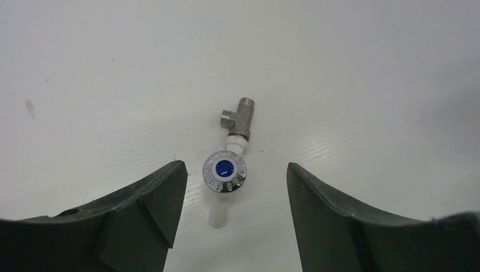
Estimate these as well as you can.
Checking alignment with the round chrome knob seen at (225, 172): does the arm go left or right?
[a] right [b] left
[b]
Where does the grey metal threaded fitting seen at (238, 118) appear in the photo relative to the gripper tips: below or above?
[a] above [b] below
[a]
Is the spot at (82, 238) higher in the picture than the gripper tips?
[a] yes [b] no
[b]
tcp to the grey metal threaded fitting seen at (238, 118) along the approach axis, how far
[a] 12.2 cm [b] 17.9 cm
[a]
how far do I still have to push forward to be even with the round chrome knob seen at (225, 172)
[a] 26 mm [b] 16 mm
[a]
